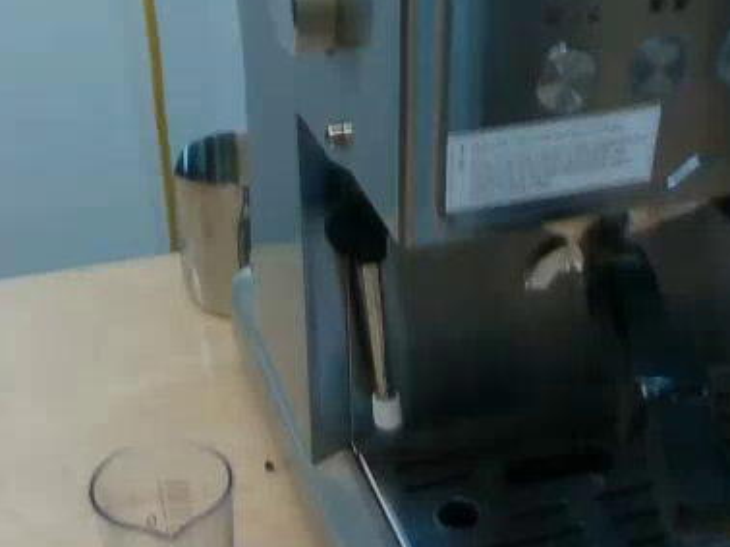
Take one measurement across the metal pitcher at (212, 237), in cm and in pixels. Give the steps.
Real span ≈ 10.6 cm
Edge pixels: (208, 135), (216, 314)
Span in the image = √((216 − 208)² + (314 − 135)²) = 179 px
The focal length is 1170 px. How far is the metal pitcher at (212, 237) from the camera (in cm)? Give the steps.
Distance = focal length × real span ÷ span in the image = 1170 × 10.6 ÷ 179 = 69.3 cm
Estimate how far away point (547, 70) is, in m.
0.330
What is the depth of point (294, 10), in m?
0.366
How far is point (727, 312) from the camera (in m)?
0.567
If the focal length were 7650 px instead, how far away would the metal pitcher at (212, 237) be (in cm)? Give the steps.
Distance = focal length × real span ÷ span in the image = 7650 × 10.6 ÷ 179 = 453.0 cm
